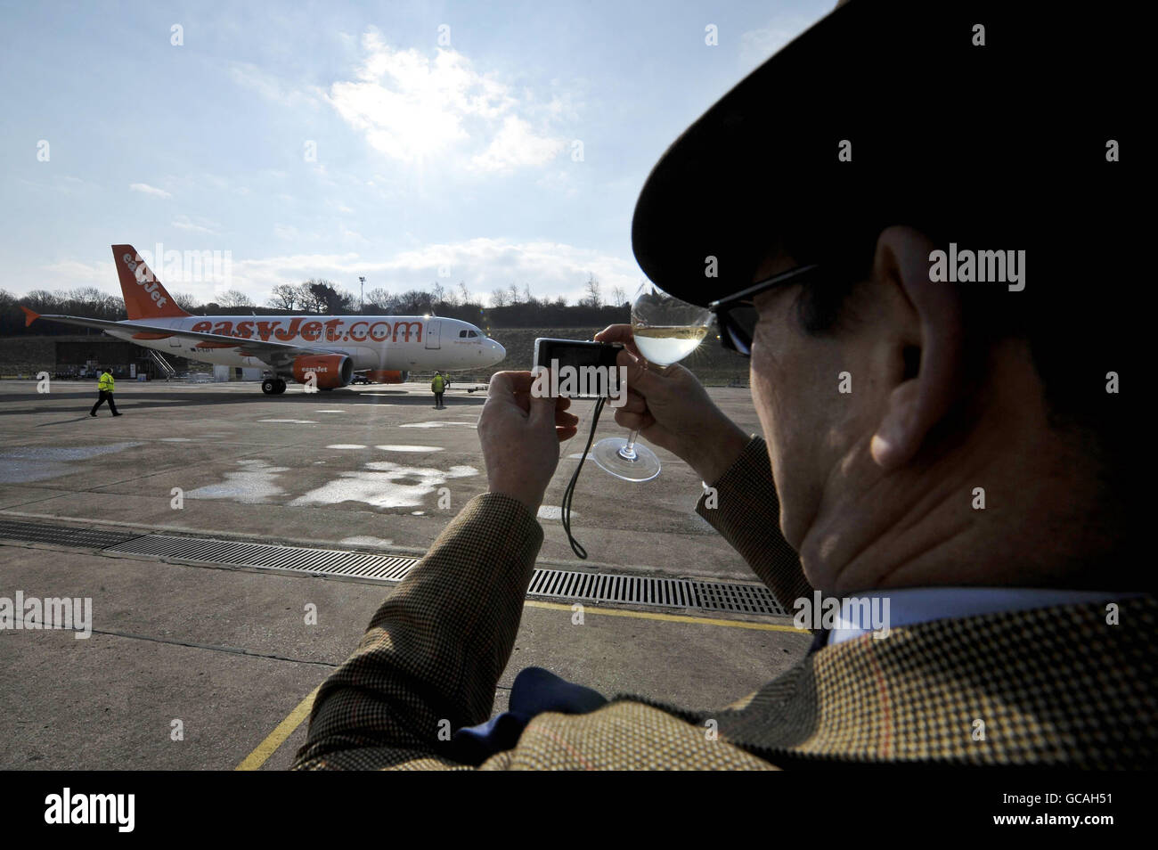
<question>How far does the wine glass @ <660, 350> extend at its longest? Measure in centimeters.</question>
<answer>about 20.6 cm</answer>
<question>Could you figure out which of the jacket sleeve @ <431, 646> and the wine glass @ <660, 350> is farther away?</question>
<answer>the wine glass</answer>
